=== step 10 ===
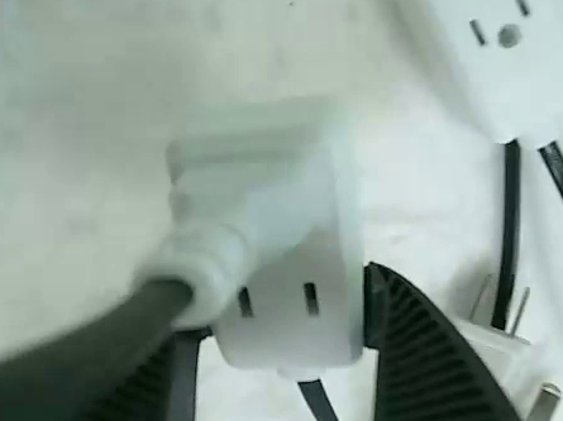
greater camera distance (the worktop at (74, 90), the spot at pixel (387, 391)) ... the worktop at (74, 90)
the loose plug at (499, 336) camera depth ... 16.3 centimeters
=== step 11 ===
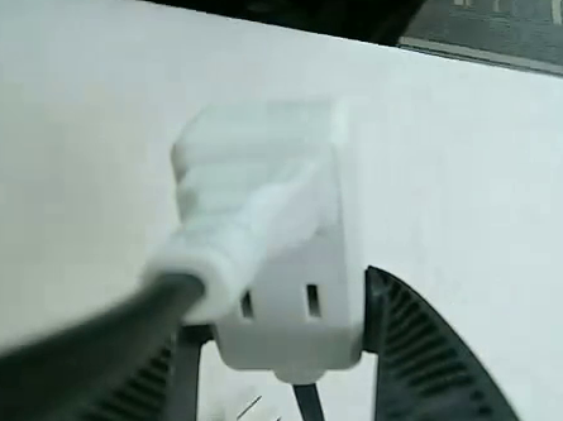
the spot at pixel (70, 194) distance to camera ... 29.5 centimeters
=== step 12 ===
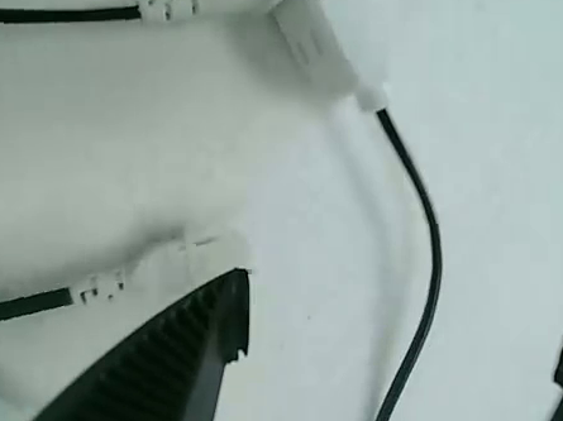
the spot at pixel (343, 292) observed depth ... 19.9 centimeters
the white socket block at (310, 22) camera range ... 16.7 centimeters
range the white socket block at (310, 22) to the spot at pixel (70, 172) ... 8.4 centimeters
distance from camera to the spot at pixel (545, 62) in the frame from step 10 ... 13.9 centimeters
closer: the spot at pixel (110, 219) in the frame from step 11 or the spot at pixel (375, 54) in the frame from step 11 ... the spot at pixel (110, 219) in the frame from step 11
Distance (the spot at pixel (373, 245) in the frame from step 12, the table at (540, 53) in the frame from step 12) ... 9.6 centimeters
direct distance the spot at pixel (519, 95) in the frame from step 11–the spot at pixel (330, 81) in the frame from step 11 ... 12.0 centimeters
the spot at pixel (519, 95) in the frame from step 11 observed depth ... 35.2 centimeters
